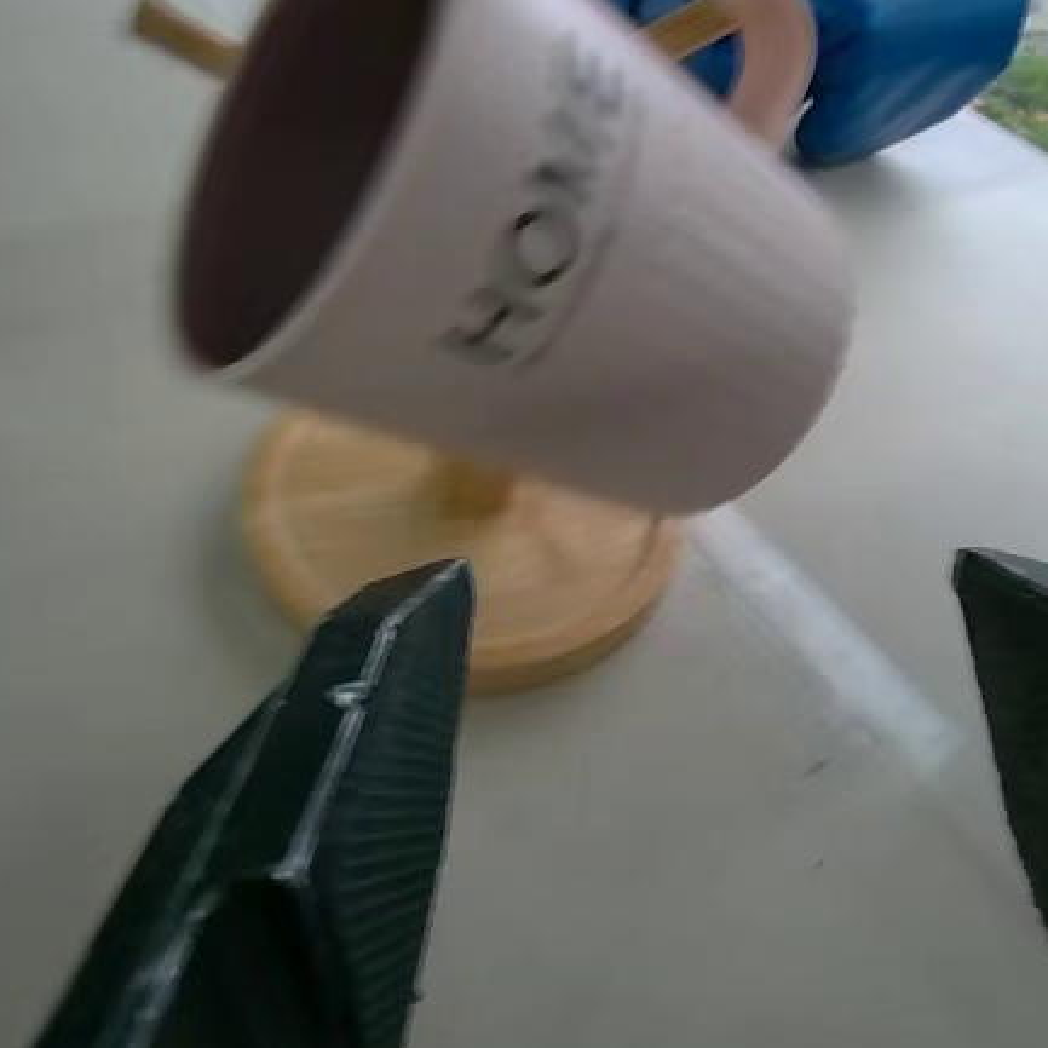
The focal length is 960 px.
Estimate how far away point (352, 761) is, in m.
0.066
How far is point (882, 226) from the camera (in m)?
0.429
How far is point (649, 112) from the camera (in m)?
0.143
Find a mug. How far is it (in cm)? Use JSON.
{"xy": [480, 233], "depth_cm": 12.8}
